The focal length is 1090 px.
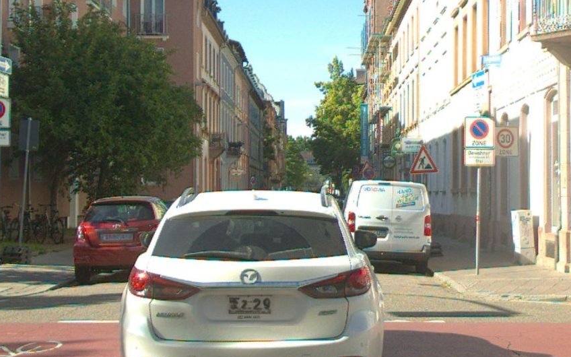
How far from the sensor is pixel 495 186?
29.2 m

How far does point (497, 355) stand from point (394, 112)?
57.2m

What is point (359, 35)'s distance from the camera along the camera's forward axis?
3022 inches

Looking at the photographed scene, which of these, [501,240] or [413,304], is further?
[501,240]

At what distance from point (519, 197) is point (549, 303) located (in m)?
11.0

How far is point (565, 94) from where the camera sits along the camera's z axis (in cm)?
2061

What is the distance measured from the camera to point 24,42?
32170 mm

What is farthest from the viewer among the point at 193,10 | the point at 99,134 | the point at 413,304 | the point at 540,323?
the point at 193,10

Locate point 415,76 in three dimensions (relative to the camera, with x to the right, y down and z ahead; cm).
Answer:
(641, -480, 5343)

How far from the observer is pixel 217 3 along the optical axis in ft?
237

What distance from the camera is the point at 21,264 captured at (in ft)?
76.7

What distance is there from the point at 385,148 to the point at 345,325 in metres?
57.0

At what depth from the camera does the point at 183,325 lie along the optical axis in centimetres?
668

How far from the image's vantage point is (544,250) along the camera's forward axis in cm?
2310

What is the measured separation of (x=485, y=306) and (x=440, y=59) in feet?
93.5

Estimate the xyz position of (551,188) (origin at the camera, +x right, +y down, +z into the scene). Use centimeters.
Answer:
(568, 19, 2291)

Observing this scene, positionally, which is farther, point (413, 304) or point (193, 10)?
point (193, 10)

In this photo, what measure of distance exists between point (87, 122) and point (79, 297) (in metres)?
15.4

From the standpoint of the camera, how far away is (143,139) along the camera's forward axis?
3308 centimetres

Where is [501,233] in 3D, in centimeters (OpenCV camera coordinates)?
(572, 138, 2850)

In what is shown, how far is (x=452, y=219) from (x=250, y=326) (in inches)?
1284

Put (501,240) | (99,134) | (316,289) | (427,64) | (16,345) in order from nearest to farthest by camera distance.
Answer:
1. (316,289)
2. (16,345)
3. (501,240)
4. (99,134)
5. (427,64)
